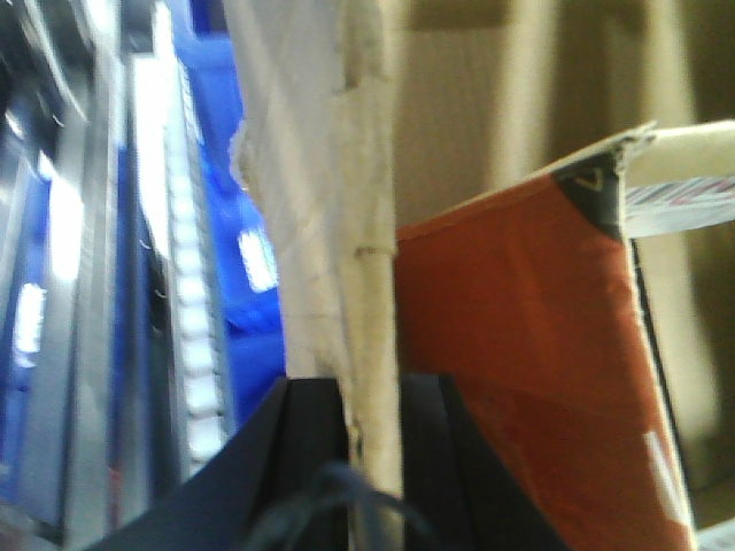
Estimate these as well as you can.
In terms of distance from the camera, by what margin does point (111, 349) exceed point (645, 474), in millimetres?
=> about 306mm
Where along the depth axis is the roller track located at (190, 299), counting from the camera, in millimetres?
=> about 487mm
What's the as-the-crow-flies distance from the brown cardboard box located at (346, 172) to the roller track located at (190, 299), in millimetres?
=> about 433mm
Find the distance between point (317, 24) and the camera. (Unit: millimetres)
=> about 89mm
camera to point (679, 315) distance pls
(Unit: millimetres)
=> about 307mm
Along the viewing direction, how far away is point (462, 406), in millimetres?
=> about 91mm
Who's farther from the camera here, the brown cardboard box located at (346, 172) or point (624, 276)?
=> point (624, 276)
